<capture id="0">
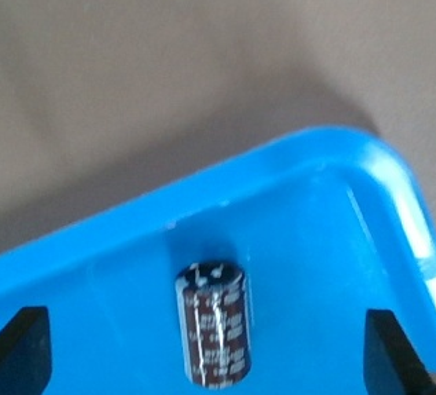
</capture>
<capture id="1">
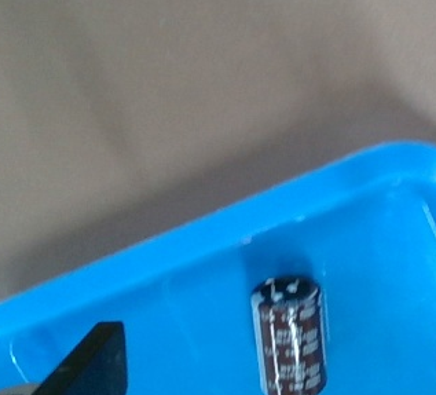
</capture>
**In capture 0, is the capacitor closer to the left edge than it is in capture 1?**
Yes.

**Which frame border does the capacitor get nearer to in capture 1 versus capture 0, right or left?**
Right.

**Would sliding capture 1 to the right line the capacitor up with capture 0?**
No.

